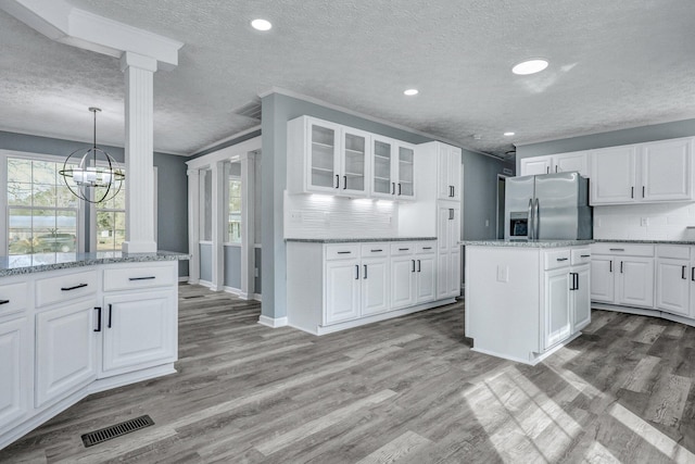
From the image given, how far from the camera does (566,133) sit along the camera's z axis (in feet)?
19.0

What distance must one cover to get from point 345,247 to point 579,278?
2177 millimetres

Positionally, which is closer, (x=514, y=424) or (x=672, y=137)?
(x=514, y=424)

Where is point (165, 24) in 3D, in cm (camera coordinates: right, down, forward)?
(-130, -148, 284)

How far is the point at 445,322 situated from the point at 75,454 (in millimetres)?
3463

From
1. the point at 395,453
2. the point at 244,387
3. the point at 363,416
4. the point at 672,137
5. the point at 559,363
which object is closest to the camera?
the point at 395,453

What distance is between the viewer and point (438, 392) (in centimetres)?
250

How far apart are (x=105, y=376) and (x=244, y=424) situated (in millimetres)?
1078

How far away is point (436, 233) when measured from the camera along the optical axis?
528 cm

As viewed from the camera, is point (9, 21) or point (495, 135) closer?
point (9, 21)

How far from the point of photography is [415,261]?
483 cm

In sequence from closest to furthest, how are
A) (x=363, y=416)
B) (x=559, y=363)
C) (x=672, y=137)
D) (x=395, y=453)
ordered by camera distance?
(x=395, y=453), (x=363, y=416), (x=559, y=363), (x=672, y=137)

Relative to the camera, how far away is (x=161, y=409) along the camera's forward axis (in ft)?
7.47

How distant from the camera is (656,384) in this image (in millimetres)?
2646

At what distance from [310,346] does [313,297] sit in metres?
0.57

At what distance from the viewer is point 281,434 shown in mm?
1999

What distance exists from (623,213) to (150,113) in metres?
5.88

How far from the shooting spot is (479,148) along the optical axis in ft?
23.0

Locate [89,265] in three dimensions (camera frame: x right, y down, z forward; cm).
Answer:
(-157, 20, 242)

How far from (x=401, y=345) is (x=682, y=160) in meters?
4.16

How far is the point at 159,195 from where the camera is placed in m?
7.25

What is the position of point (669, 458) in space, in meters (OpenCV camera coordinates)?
(1.45, 1.02, 1.79)

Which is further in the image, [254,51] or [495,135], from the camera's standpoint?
[495,135]
